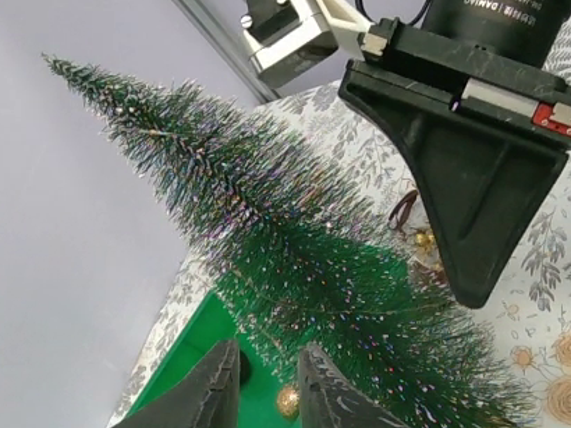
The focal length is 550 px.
With respect to the gripper, is the tree located on the left or on the right?
right
Along the gripper's pointing direction, how far is the fingertip plane from the tree, in millimetres? Roughly is fine.
110mm
